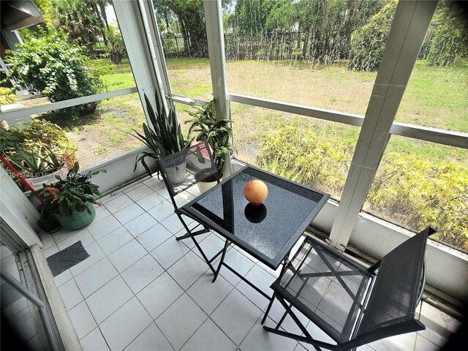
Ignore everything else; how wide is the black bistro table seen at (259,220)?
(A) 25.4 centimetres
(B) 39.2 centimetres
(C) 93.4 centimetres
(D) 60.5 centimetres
(D) 60.5 centimetres

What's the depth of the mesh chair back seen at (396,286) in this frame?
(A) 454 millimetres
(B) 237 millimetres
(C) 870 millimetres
(C) 870 millimetres

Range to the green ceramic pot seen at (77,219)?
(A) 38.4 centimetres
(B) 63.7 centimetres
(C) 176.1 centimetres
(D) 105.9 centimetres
(C) 176.1 centimetres

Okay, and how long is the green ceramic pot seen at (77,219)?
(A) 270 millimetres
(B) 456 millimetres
(A) 270 millimetres

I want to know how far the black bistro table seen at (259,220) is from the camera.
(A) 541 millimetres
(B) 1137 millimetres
(B) 1137 millimetres

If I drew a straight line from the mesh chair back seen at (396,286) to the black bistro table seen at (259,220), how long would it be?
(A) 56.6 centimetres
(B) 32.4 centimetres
(A) 56.6 centimetres

